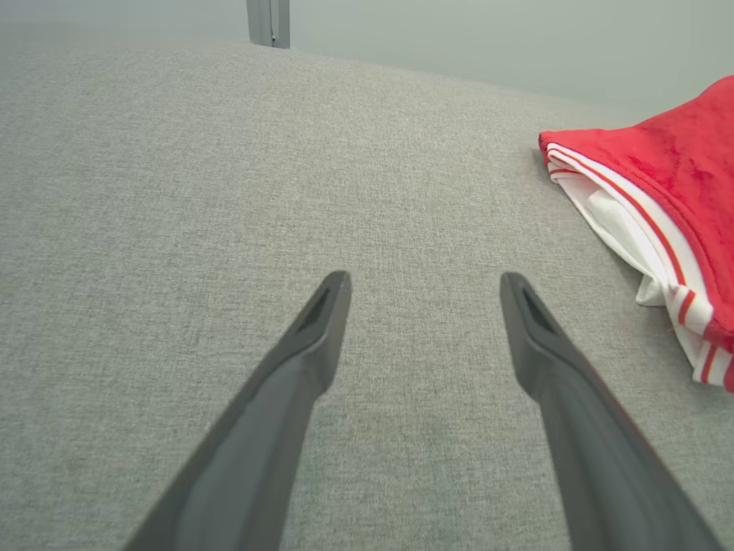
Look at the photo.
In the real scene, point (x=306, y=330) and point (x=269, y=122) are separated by 20.2 cm, point to point.
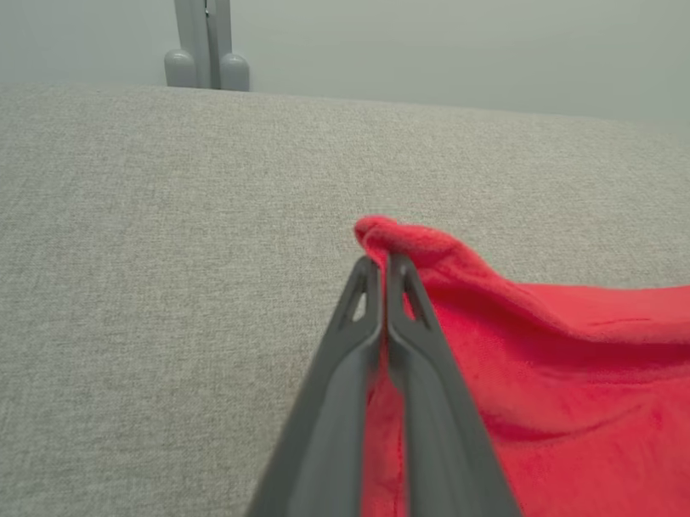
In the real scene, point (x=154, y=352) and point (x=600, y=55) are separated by 73.9 cm, point to point.
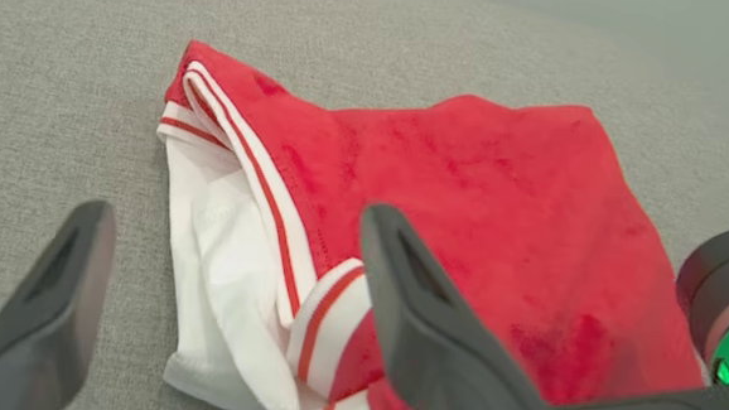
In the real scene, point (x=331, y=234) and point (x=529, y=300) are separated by 7.2 cm, point to point.
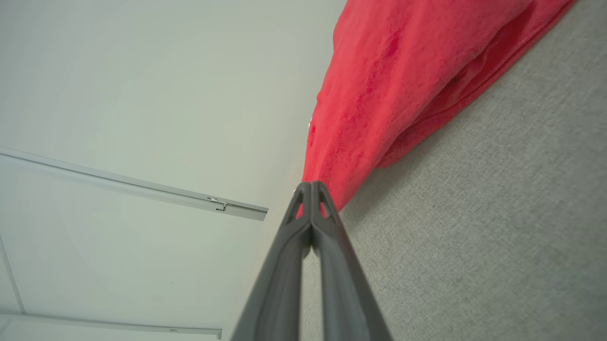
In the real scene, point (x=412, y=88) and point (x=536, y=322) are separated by 12.5 cm, point to point.
